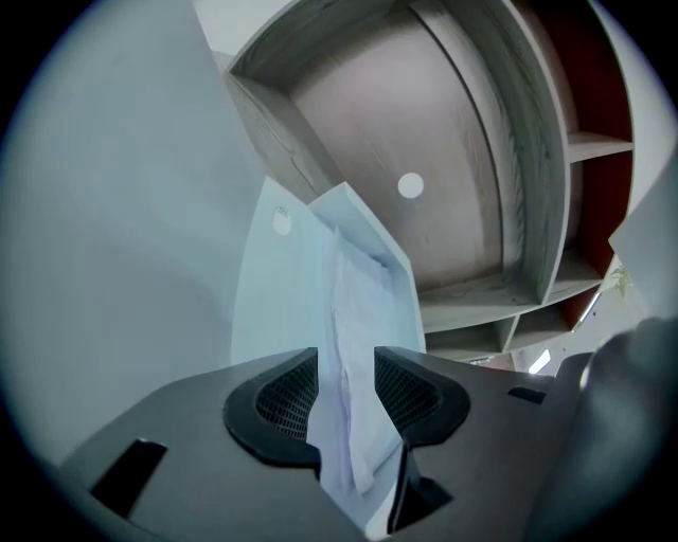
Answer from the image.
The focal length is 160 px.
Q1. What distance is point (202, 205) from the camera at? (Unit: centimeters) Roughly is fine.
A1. 8 centimetres.

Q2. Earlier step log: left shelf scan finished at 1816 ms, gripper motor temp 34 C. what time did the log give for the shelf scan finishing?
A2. 1816 ms

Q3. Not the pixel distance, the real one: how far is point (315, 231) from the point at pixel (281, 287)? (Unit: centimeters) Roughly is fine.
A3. 8 centimetres.

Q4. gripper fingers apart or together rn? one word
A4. Apart

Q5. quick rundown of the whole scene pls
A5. A dark two-fingered gripper points at a pale blue open container with something thin, white and sheet-like inside. Behind it is a wood-grain shelf unit with a white round spot on a panel, plus some compartments with reddish-brown backs. A plain pale surface fills the left side.

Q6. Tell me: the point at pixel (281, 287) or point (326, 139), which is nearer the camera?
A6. The point at pixel (281, 287).

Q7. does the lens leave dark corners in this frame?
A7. Yes, the corners are black around a rounded fisheye view.

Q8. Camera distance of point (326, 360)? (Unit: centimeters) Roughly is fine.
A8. 14 centimetres.

